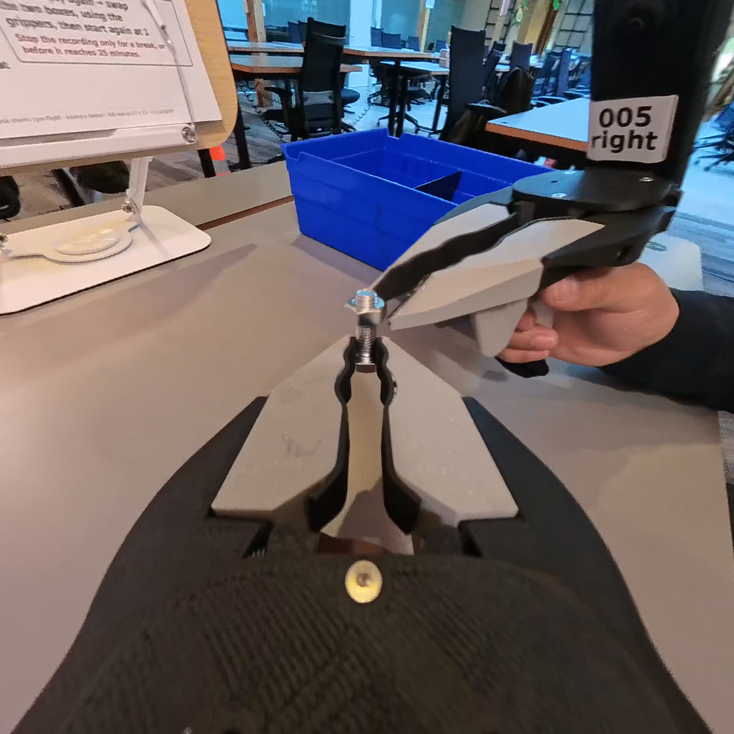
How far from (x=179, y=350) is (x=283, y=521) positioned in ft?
0.82

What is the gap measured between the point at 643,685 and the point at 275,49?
4.49 metres

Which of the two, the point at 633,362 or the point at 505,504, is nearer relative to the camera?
the point at 505,504

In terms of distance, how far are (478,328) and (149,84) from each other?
34.7 cm

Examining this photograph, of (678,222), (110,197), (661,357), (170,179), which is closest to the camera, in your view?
(661,357)

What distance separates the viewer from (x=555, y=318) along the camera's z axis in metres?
0.21

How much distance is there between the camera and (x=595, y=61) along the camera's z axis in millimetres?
145

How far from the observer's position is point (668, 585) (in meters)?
0.17

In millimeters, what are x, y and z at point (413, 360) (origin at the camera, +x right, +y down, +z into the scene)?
(17, -2, 112)

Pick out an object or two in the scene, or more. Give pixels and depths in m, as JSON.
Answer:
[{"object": "blue plastic bin", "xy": [357, 210], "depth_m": 0.342}, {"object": "white document stand", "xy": [99, 246], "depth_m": 0.347}, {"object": "silver bolt", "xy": [362, 349], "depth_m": 0.135}, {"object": "grey table", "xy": [139, 377], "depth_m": 0.241}, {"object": "hex nut", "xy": [366, 306], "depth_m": 0.127}]

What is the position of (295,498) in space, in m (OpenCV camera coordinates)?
(-0.015, 0.028, 0.066)

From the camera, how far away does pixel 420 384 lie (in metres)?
0.10

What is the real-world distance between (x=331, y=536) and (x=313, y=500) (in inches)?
5.03

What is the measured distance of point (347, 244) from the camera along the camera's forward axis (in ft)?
1.27

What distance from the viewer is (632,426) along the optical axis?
24.6 cm

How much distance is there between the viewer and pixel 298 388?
0.322 feet

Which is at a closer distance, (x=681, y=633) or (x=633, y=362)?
(x=681, y=633)

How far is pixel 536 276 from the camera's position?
0.416 ft
